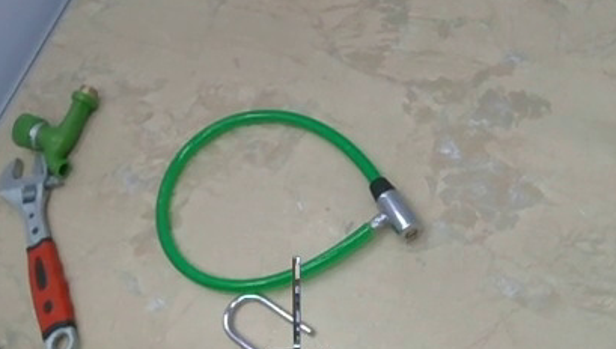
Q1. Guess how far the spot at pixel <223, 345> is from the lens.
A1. 54.9 centimeters

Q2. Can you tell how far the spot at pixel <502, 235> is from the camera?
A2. 51.4 centimeters

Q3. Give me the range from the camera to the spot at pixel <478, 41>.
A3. 61.2 centimeters

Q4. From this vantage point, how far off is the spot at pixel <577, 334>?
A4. 45.8 centimeters

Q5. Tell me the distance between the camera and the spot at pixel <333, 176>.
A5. 59.4 centimeters

